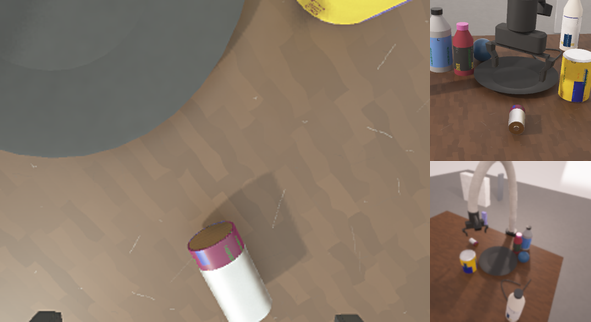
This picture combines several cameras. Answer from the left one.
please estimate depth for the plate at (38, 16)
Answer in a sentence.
The plate at (38, 16) has a depth from the camera of 18.5 centimeters.
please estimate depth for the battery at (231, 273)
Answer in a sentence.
The battery at (231, 273) has a depth from the camera of 18.7 centimeters.
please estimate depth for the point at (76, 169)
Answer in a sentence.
The point at (76, 169) has a depth from the camera of 20.5 centimeters.
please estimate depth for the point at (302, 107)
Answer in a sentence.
The point at (302, 107) has a depth from the camera of 20.2 centimeters.
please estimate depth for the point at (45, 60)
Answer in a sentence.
The point at (45, 60) has a depth from the camera of 18.9 centimeters.
